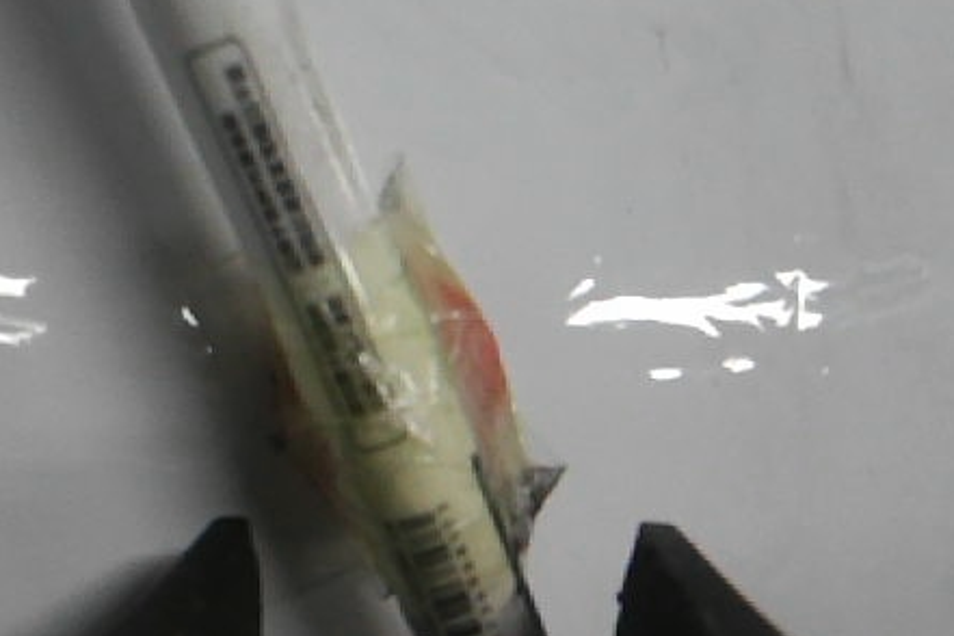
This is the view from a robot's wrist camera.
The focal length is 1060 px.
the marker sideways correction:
Left by 0.9cm
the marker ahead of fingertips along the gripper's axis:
1.1cm
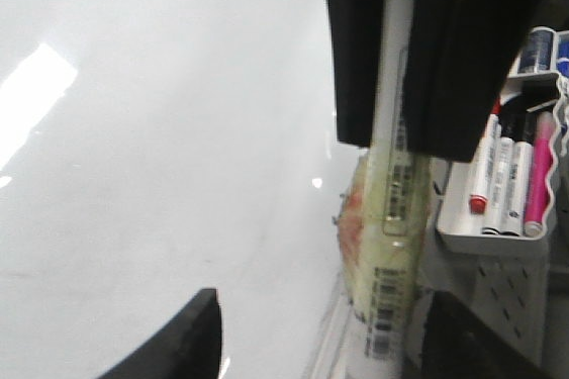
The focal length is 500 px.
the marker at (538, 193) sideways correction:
Right by 18.1cm
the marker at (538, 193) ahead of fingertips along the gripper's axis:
28.4cm
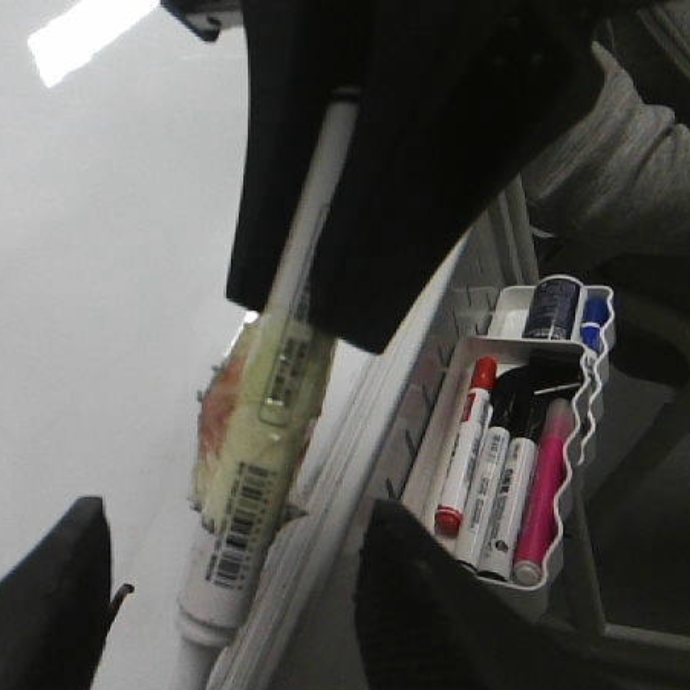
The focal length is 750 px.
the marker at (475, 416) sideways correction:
Right by 16.0cm
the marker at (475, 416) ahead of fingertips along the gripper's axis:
34.4cm
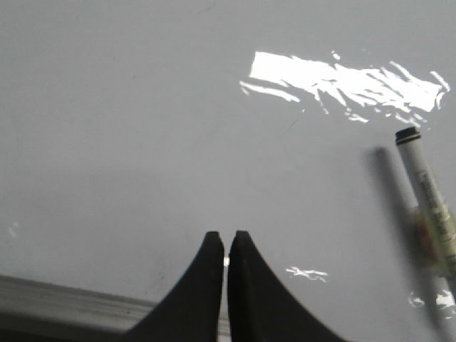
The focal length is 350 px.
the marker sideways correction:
Right by 13.7cm
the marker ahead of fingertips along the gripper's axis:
9.7cm
